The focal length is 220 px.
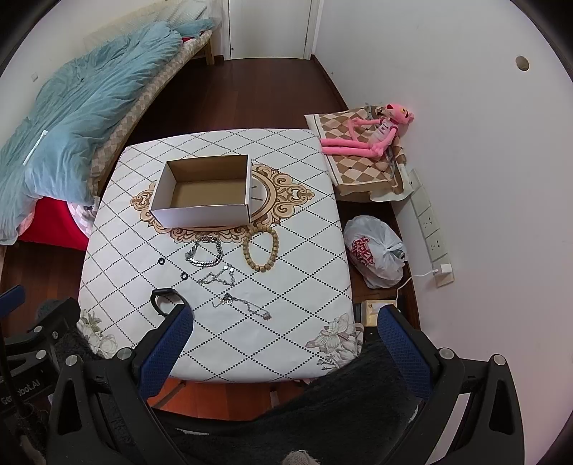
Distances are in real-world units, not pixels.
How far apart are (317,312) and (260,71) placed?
2.15 meters

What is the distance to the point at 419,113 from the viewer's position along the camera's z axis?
60.6 centimetres

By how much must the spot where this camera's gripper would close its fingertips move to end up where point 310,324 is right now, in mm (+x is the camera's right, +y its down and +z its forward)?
(41, 99, 219)

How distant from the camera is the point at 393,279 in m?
0.77

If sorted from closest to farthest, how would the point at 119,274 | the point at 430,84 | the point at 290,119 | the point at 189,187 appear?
the point at 119,274, the point at 189,187, the point at 430,84, the point at 290,119

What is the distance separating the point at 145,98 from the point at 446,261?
4.383 ft

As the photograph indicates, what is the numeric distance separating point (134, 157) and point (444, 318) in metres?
1.09

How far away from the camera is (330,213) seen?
0.44m

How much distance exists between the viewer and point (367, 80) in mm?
905

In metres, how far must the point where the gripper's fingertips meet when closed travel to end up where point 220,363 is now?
0.26

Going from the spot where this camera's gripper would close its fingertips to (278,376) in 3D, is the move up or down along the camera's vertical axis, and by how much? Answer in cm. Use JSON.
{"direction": "down", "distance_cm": 17.8}

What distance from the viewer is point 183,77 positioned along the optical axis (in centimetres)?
153.0

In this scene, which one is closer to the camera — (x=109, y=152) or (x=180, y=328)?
(x=180, y=328)

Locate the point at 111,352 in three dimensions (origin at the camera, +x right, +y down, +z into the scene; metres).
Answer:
(-0.332, 0.208, 0.284)

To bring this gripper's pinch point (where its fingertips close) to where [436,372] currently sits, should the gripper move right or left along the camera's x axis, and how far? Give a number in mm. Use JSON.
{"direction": "right", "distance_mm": 53}

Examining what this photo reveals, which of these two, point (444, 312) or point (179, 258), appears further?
point (444, 312)

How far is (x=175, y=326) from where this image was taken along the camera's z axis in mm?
88

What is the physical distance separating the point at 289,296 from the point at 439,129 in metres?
0.71

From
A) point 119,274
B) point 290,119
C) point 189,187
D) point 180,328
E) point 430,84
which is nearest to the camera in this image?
point 180,328

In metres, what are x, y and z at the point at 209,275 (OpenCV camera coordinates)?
(-0.133, 0.057, 0.370)

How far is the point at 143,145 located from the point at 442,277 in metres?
1.03

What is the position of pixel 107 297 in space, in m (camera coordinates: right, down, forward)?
(-0.358, 0.109, 0.327)

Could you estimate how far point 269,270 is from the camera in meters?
0.38

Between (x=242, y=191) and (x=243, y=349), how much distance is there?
0.31 meters

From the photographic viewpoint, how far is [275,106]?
1.32 meters

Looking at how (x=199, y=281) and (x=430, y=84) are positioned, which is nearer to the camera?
(x=199, y=281)

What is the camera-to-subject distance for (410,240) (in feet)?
2.59
